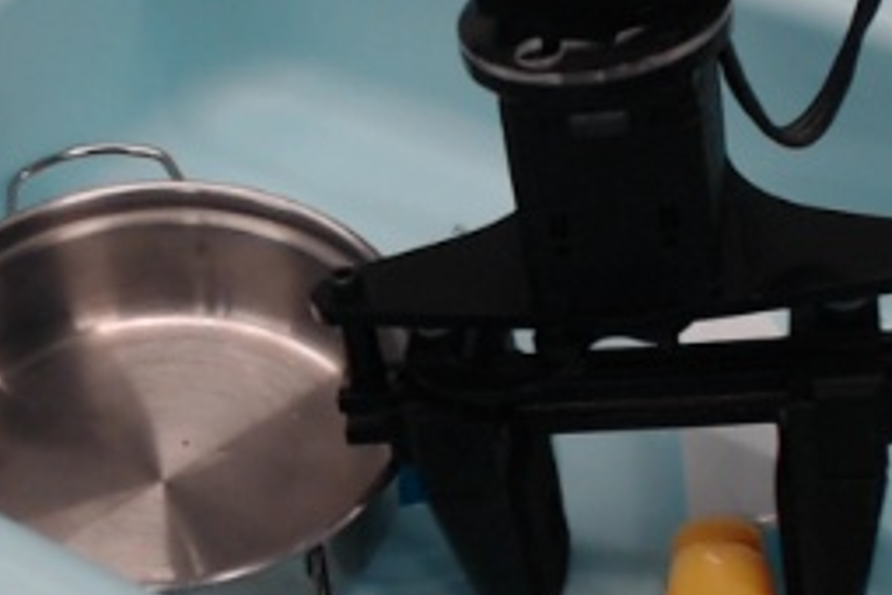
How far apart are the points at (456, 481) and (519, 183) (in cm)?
5.4
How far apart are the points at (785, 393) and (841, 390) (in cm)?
1.4
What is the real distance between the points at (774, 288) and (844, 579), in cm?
5.4
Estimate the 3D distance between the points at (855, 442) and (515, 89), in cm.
7.9
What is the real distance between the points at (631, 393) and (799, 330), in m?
0.03
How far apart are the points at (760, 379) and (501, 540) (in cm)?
5.0
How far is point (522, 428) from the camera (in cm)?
34.4
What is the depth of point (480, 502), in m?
0.34
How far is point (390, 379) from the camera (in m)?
0.35
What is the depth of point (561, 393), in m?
0.34
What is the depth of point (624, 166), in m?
0.31
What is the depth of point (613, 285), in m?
0.32
